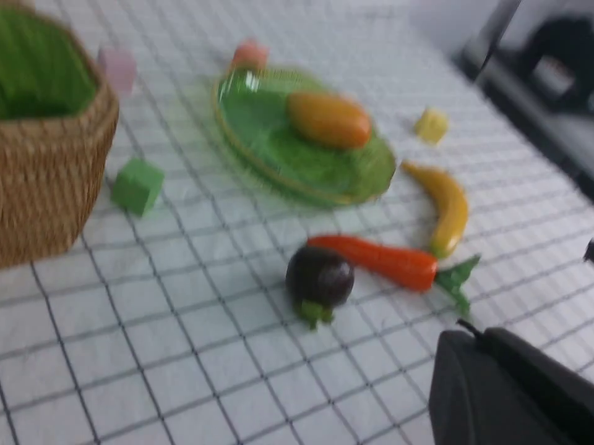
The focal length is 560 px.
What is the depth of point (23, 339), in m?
0.41
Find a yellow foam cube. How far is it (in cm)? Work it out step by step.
Position in the image: (433, 122)
Edge pixels: (422, 140), (442, 112)
Apparent size = √((442 - 422)² + (140 - 112)²) = 34 px
Physical size ≈ 5.0 cm
Depth = focal length · physical size / apparent size = 560 · 5.0 / 34 = 82.4 cm
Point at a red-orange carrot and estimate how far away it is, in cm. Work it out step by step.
Position in the image: (405, 266)
Edge pixels: (329, 235), (434, 277)
Apparent size = √((434 - 329)² + (277 - 235)²) = 113 px
Physical size ≈ 11.7 cm
Depth = focal length · physical size / apparent size = 560 · 11.7 / 113 = 58.0 cm
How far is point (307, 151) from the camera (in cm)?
71.8
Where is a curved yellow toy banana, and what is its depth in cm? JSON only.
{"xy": [441, 186], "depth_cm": 72.3}
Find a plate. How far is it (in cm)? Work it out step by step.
Position in the image: (328, 177)
Edge pixels: (227, 73), (368, 200)
Apparent size = √((368 - 227)² + (200 - 73)²) = 190 px
Physical size ≈ 24.3 cm
Depth = focal length · physical size / apparent size = 560 · 24.3 / 190 = 71.6 cm
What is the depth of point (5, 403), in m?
0.37
